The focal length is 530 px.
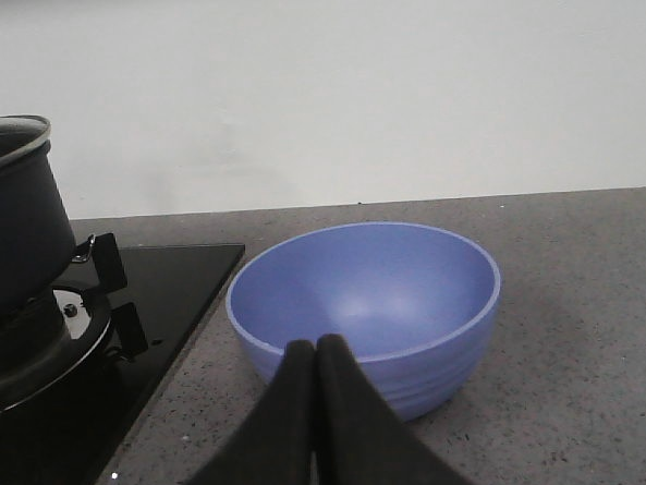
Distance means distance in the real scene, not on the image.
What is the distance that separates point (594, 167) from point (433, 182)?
160 mm

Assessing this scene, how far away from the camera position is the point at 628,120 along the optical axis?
52.6 cm

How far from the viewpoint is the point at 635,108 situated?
20.51 inches

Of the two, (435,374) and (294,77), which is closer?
(435,374)

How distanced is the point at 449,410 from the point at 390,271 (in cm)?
9.4

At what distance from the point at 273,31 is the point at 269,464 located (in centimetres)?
51.8

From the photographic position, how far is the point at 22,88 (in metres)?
0.580

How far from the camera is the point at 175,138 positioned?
58.6 centimetres

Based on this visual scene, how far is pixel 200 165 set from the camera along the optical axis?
1.957 feet

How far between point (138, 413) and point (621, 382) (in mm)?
278

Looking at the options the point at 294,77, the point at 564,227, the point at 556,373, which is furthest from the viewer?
the point at 294,77

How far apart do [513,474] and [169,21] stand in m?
0.497

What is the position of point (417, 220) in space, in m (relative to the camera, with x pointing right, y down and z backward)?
(0.093, -0.021, -0.522)

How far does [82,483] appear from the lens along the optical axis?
27.8 cm

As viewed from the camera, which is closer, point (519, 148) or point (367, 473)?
point (367, 473)

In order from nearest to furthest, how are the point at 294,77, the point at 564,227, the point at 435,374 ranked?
1. the point at 435,374
2. the point at 564,227
3. the point at 294,77

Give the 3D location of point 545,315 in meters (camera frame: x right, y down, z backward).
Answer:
(0.150, 0.049, -0.364)

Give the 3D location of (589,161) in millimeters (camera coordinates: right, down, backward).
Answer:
(271, -82, -548)

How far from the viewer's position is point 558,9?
49.2 cm

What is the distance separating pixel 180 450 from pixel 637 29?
519 mm

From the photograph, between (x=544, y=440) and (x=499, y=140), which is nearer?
(x=544, y=440)

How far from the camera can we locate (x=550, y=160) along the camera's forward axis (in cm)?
55.1

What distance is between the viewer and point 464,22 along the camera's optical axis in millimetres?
506
